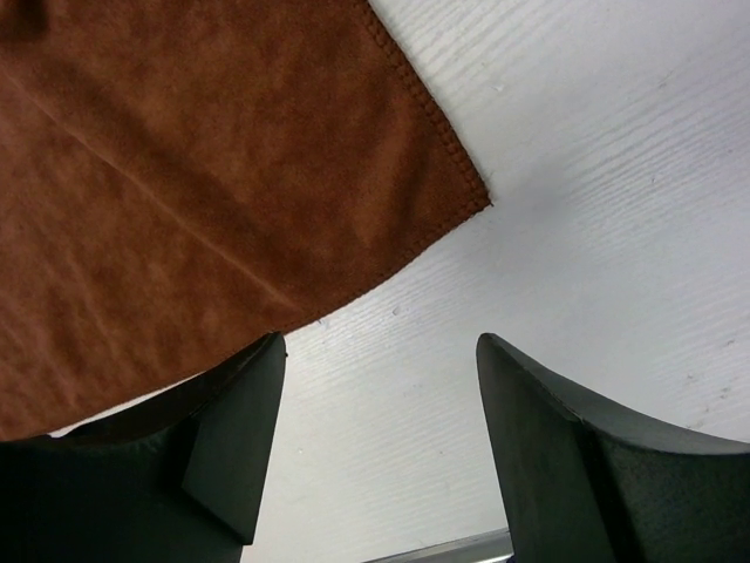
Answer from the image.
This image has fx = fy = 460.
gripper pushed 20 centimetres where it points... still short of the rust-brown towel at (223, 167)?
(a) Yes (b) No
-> b
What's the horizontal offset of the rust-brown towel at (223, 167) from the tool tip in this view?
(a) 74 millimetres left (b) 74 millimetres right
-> a
